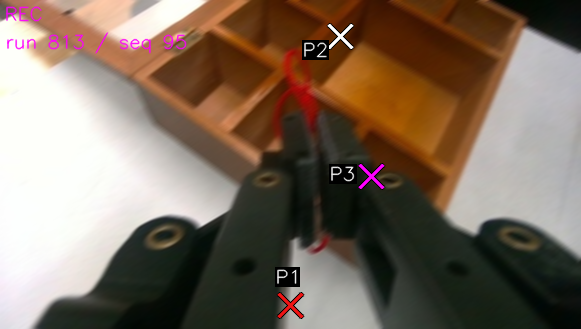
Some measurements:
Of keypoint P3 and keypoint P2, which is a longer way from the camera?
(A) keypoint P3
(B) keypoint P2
(B)
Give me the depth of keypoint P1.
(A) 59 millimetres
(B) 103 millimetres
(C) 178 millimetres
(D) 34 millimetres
(C)
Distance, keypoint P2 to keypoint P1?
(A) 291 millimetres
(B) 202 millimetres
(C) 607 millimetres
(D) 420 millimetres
(B)
